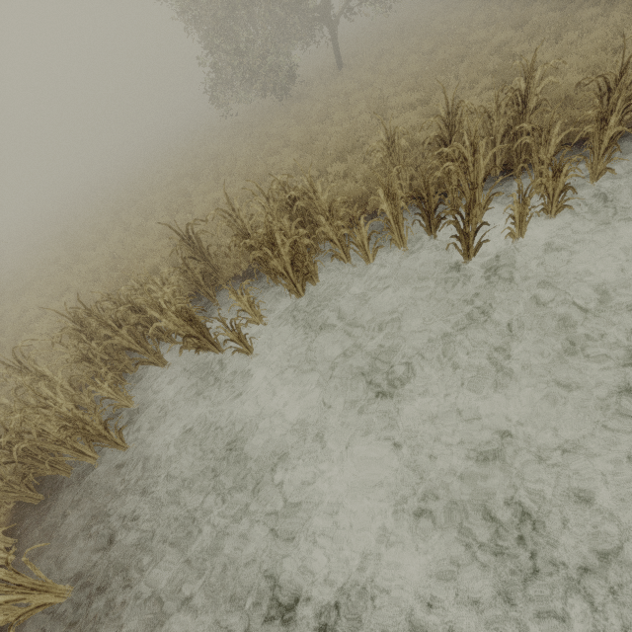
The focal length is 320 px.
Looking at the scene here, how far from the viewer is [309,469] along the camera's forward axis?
166 inches

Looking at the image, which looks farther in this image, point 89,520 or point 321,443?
point 89,520

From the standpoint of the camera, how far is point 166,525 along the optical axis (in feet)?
14.5

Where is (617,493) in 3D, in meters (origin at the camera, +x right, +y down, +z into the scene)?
(2.83, 1.66, 2.96)

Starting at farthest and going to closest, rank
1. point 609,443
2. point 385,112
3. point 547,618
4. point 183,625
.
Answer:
point 385,112
point 183,625
point 609,443
point 547,618

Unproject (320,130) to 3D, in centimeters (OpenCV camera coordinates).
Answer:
(18, -738, 1260)

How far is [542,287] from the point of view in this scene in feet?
15.2

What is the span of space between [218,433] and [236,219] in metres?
4.57

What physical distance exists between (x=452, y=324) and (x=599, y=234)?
2.62m

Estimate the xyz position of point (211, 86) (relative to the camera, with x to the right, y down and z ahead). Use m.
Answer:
(-6.69, -14.75, 20.30)

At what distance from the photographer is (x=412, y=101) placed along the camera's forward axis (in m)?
10.4

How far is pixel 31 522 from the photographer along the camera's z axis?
536 cm

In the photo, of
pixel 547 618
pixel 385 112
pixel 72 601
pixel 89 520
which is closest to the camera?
pixel 547 618

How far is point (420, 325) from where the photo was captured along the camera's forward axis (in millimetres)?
5066

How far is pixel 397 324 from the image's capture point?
525 centimetres

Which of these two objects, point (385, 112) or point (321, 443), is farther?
point (385, 112)

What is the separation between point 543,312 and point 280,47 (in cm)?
2351

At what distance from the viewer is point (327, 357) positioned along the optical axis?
5.36 metres

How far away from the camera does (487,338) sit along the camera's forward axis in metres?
4.49

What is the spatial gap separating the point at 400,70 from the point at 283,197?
12.1m

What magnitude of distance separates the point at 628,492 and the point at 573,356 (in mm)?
1504

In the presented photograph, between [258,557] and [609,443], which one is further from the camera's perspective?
[258,557]

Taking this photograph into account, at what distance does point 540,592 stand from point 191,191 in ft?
55.5
